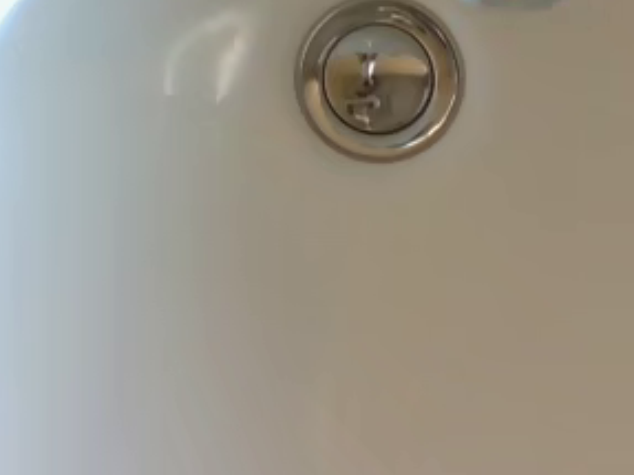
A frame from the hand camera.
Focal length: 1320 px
Q: Could you estimate how far the spot at (78, 36) is from the camera?
A: ~405mm.
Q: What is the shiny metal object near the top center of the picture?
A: A drain with a stopper
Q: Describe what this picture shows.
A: A close view of a smooth, pale basin with a shiny round metal drain near the top.
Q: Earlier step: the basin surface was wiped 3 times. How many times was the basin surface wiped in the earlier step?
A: 3 times
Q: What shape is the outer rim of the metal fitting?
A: Round
Q: please estimate depth for the drain at (378, 76)
A: ~439mm.
